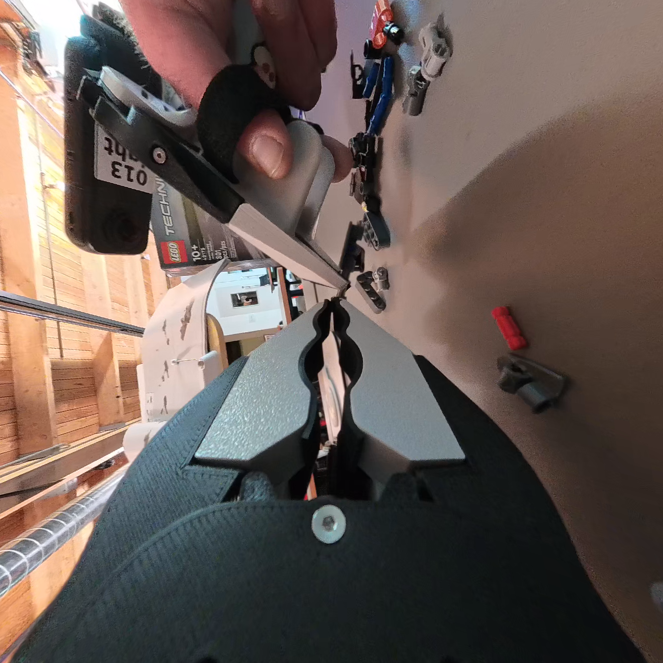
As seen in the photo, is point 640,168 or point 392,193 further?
point 392,193

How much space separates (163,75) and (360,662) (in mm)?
186

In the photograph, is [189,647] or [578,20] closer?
[189,647]

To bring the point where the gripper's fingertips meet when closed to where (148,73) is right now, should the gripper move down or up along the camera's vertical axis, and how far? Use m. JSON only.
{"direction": "up", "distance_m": 0.133}

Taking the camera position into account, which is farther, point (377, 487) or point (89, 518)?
point (89, 518)

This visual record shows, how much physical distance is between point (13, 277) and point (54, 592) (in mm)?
3105

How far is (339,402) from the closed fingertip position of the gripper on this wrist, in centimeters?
26.5

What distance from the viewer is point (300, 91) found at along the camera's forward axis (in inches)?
5.76

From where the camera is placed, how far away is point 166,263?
0.506m

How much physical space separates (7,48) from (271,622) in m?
5.758

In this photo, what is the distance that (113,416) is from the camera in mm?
3970

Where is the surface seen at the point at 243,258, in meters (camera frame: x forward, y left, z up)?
(0.535, 0.169, 0.140)

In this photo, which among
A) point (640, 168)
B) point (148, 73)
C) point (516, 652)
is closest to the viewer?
point (516, 652)

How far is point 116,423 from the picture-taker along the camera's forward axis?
398.2cm

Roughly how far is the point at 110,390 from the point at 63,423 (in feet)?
2.425

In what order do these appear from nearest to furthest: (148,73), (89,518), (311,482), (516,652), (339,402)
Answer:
1. (516,652)
2. (148,73)
3. (339,402)
4. (311,482)
5. (89,518)

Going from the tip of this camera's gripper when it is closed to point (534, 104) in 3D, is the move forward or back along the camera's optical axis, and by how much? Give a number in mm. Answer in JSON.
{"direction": "back", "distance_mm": 76}

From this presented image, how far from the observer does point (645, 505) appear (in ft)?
0.216

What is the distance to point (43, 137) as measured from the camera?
3.718m

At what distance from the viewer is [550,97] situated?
0.236 feet

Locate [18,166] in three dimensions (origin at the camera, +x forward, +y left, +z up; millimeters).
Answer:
(3005, 3382, 1781)

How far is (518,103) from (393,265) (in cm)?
9.8

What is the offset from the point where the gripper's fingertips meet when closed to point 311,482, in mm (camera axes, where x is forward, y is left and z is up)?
(1416, 110, -867)

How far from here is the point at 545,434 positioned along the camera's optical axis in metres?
0.089

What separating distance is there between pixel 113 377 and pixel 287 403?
5084 millimetres

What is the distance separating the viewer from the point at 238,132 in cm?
11.6

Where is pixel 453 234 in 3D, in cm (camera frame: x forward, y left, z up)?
(11.6, -5.1, 4.0)
